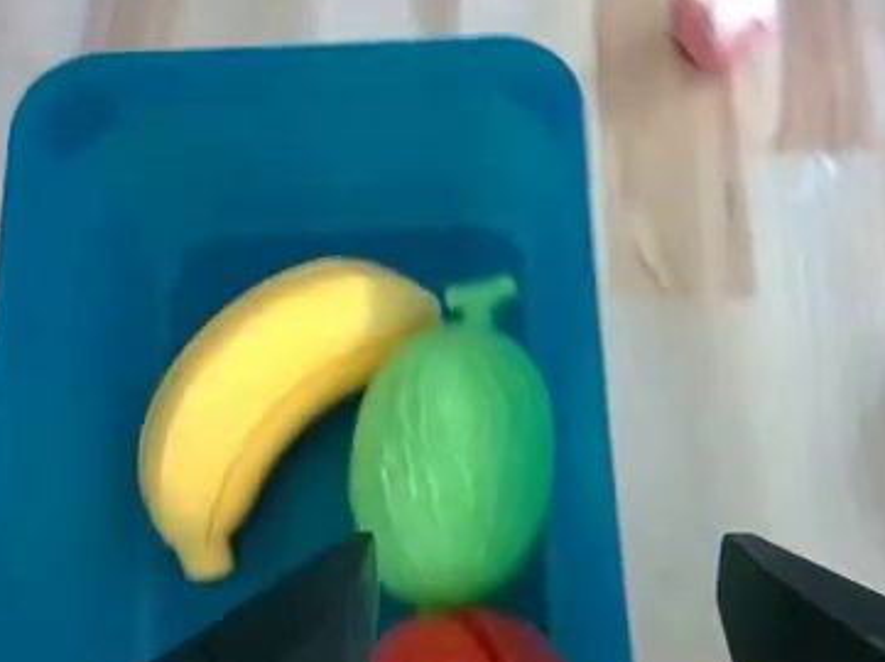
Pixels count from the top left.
Q1. Sweeping the teal tupperware away from the yellow banana means moving it which way in the image, right or left?
A1. left

Q2. Told to pick the object farther right in the photo, which should the robot choose: the yellow banana or the teal tupperware?
A2. the yellow banana

